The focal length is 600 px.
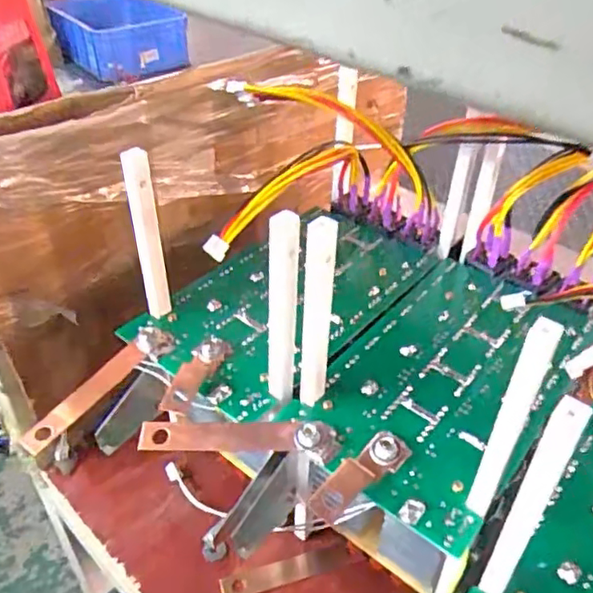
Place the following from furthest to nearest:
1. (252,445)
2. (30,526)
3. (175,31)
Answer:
(175,31), (30,526), (252,445)

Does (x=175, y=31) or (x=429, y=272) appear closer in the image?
(x=429, y=272)

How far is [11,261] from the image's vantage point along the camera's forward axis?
1.359 feet

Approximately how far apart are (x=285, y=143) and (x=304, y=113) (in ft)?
0.11

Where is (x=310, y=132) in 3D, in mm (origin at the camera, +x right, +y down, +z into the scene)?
(14, -162, 593)

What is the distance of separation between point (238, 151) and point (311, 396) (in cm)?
26.5

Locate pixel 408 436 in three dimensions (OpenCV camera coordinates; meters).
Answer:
(0.067, 0.084, 0.361)

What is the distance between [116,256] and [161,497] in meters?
0.21

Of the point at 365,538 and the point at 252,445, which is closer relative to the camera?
the point at 252,445

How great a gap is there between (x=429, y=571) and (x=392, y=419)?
0.367 ft

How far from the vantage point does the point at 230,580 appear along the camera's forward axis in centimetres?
45.2

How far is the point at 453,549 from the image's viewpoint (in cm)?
30.7

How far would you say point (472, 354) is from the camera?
413mm

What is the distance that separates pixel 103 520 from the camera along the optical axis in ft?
1.63

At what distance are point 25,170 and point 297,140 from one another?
277 millimetres

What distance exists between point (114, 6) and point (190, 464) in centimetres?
243.5

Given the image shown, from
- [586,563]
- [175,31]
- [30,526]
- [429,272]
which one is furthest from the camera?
[175,31]

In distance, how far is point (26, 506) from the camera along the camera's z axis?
3.294ft

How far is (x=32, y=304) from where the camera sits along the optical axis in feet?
1.43

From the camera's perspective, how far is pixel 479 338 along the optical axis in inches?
16.78

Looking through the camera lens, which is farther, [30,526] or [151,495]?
[30,526]

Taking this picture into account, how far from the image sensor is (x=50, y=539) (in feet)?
3.14

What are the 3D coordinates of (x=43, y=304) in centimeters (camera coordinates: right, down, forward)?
(-18.5, 0.6, 43.8)
